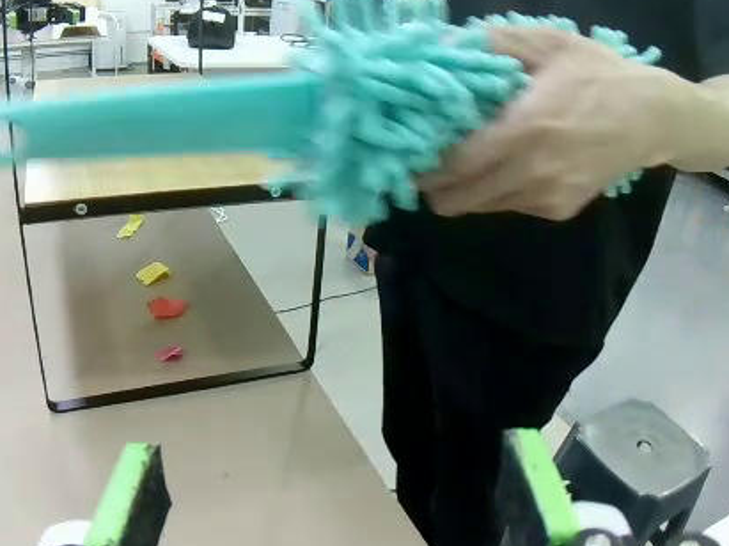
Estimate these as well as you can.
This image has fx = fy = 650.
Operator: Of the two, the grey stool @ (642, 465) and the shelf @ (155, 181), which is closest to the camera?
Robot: the shelf
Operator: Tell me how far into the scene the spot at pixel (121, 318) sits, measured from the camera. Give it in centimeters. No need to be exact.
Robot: approximately 54 cm
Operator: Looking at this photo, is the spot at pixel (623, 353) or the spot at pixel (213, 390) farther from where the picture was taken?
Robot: the spot at pixel (623, 353)
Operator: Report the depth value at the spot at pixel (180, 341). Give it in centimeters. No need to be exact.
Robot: approximately 52 cm
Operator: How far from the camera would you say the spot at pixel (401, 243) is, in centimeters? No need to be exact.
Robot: approximately 71 cm
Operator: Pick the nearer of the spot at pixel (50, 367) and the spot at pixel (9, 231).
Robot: the spot at pixel (50, 367)
